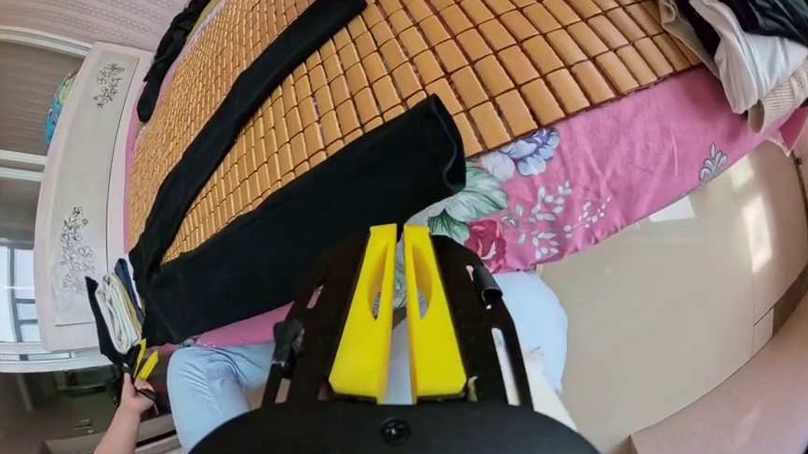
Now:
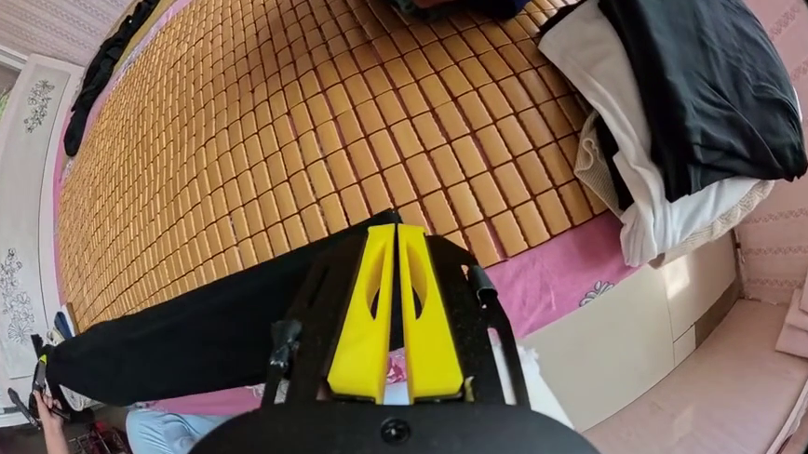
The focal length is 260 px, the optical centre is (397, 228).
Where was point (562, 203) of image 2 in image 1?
[659, 50]
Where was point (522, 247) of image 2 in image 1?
[633, 87]
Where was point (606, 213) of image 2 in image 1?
[701, 66]
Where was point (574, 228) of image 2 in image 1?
[677, 74]
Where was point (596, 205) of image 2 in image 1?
[690, 56]
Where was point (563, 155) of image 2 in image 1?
[648, 13]
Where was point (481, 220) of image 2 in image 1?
[586, 59]
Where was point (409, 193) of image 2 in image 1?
[507, 38]
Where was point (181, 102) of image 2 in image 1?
[262, 30]
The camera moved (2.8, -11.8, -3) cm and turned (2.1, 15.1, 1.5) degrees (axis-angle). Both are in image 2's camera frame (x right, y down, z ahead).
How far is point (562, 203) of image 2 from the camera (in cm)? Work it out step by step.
In image 1: (659, 50)
Lens distortion: too large to triangulate
Estimated depth ≈ 19.1 cm
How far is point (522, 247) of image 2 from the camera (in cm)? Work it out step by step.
In image 1: (633, 87)
Lens distortion: too large to triangulate
Estimated depth ≈ 19.8 cm
